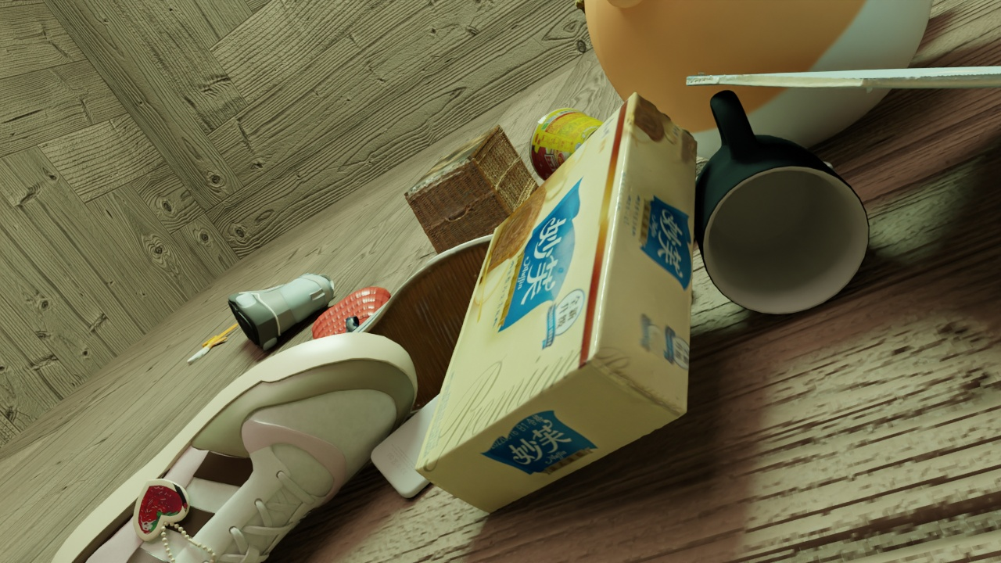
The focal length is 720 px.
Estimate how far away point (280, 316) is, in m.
1.165
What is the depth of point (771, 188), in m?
0.376
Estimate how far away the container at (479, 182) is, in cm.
96.1
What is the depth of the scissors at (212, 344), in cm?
147.0
